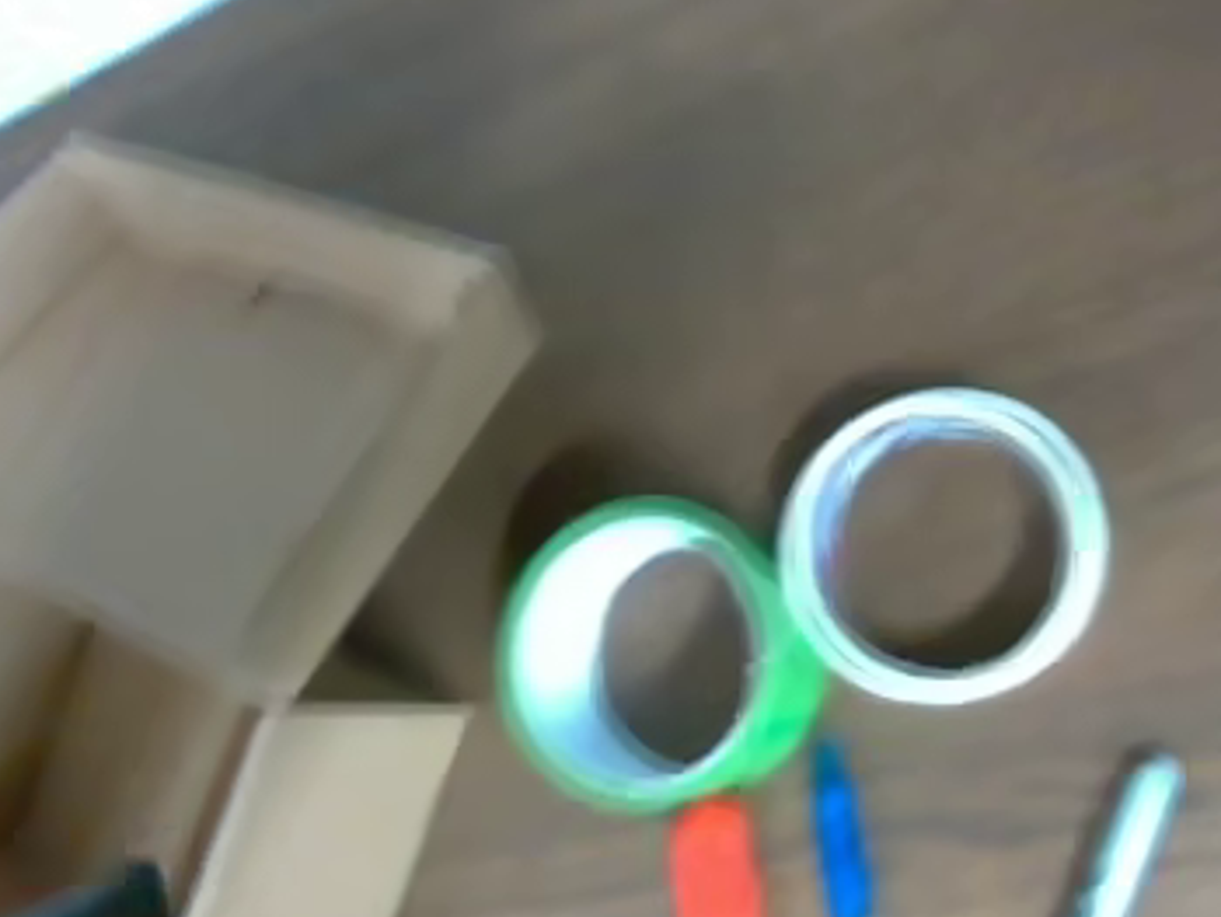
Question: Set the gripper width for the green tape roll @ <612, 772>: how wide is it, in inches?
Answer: That'd be about 3.6in.

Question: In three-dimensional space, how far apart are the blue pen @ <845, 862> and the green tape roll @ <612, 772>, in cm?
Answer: That's roughly 7.6cm.

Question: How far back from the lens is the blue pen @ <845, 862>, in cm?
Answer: The camera is 34.2cm from the blue pen @ <845, 862>.

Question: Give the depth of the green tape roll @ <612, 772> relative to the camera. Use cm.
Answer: 34.6cm or so.

